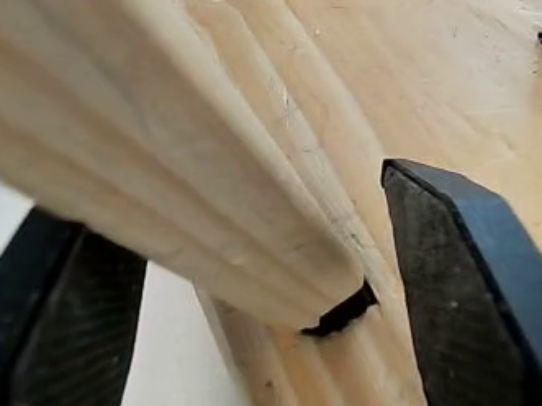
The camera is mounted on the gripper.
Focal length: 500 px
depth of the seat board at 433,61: 15.4 centimetres
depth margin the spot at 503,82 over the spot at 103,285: 7.2 centimetres
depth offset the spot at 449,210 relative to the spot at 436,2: -10.1 centimetres
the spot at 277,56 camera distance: 17.3 centimetres
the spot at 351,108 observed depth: 14.9 centimetres
